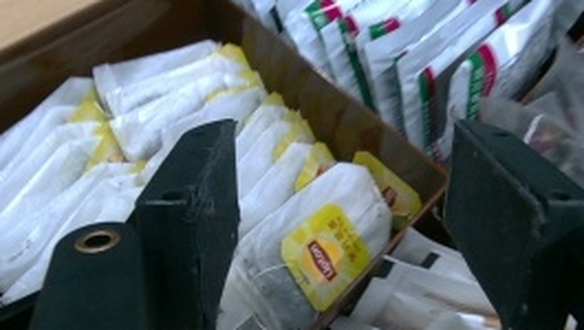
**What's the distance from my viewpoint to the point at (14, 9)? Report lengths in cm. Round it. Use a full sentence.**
The point at (14, 9) lies at roughly 25cm from the camera.

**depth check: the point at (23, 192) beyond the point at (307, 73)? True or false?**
false

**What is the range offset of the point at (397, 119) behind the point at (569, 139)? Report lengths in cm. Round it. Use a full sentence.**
The depth gap between the point at (569, 139) and the farther point at (397, 119) is 3cm.

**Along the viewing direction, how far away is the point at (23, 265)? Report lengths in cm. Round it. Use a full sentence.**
The depth of the point at (23, 265) is 14cm.

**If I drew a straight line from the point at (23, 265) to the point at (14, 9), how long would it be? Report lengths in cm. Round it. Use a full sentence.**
Taking depth into account, the point at (23, 265) and the point at (14, 9) are 16cm apart.

